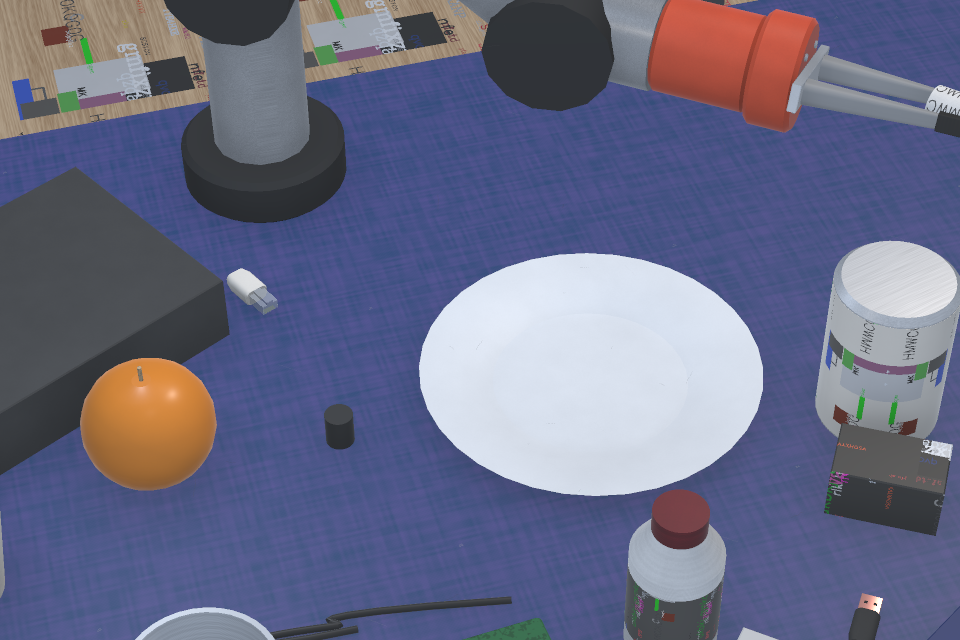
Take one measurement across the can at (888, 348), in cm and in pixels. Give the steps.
Real size ≈ 11.1 cm
Opposite edges: (876, 429), (904, 242)
Size in the image = √((904 - 876)² + (429 - 242)²) = 189 px
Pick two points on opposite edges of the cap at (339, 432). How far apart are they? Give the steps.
Real size ≈ 2.7 cm
Opposite edges: (337, 404), (341, 449)
Size in the image = √((341 - 337)² + (449 - 404)²) = 45 px
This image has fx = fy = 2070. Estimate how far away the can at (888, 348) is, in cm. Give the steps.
Distance from the camera = focal length · real size / size in the image = 2070 · 11.1 / 189 = 121.6 cm
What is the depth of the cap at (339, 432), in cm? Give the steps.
Distance from the camera = focal length · real size / size in the image = 2070 · 2.7 / 45 = 124.2 cm
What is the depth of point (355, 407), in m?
1.269
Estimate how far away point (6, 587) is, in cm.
116.8
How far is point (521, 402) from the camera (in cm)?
126.6
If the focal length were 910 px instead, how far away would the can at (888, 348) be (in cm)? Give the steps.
Distance from the camera = focal length · real size / size in the image = 910 · 11.1 / 189 = 53.4 cm
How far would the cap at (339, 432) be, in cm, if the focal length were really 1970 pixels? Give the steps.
Distance from the camera = focal length · real size / size in the image = 1970 · 2.7 / 45 = 118.2 cm
